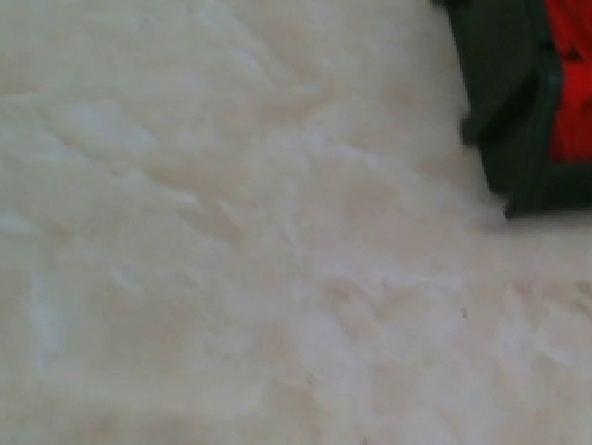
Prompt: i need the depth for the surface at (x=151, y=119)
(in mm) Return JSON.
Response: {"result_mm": 299}

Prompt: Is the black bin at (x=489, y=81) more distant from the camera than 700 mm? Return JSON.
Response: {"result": false}

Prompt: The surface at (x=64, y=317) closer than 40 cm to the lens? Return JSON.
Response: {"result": true}

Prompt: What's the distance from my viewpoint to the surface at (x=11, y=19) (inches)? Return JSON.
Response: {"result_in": 12.0}

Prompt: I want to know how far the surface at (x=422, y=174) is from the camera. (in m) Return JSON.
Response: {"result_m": 0.317}

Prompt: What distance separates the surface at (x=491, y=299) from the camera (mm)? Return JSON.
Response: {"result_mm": 297}

